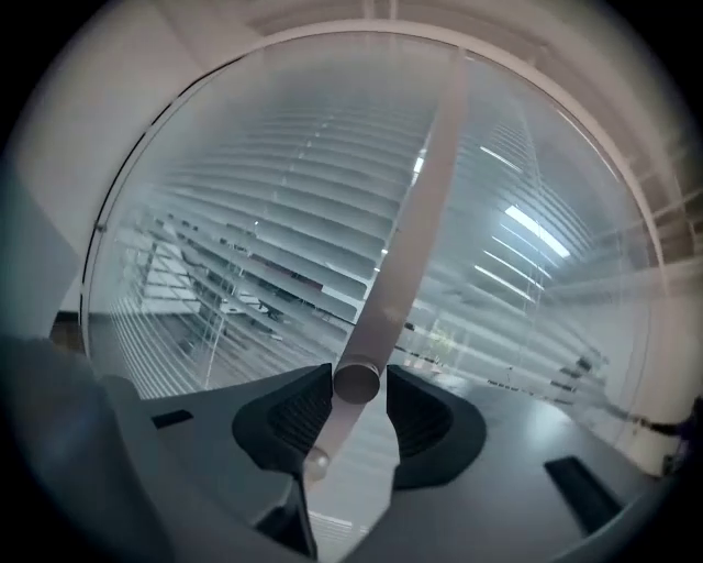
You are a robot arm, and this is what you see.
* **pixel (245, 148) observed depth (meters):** 0.179
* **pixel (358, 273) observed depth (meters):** 0.149
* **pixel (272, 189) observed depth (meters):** 0.167
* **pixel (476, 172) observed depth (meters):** 0.141
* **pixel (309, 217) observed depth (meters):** 0.158
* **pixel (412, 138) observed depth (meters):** 0.154
